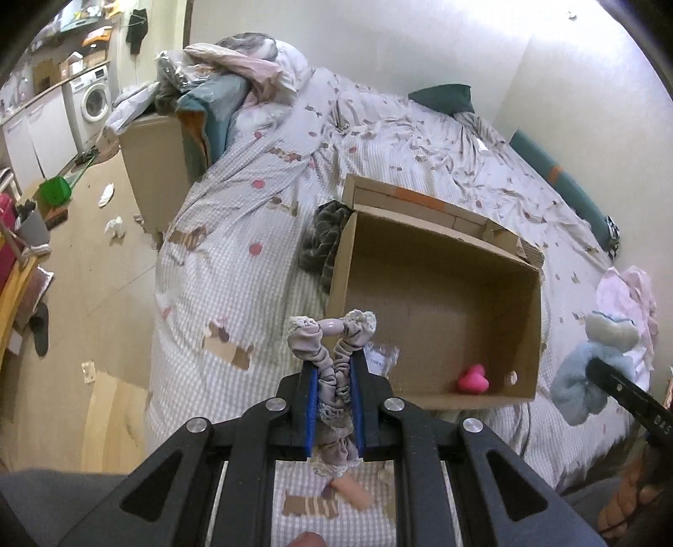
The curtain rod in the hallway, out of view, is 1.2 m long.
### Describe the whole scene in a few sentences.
A black gripper holds a bunched-up, greyish fabric item above a bed with a patterned cover. An open cardboard box with a small pink object inside sits on the bed, and more fabric is piled near the far left corner. To the left, a cluttered floor leads to a white front-loading washing machine.

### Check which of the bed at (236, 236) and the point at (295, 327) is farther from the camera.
Looking at the bed at (236, 236) and the point at (295, 327), the one further back is the bed at (236, 236).

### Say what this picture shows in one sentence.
A gripper holds a scrunched fabric item over a messy bed with an open cardboard box on it.

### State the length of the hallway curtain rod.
1.2 m

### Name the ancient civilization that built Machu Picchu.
Machu Picchu was built by the Inca.

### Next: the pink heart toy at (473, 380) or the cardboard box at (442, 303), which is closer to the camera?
Checking the pink heart toy at (473, 380) against the cardboard box at (442, 303), the one with less depth is the pink heart toy.

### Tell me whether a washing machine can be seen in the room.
Yes, there is a white washing machine in the upper left.

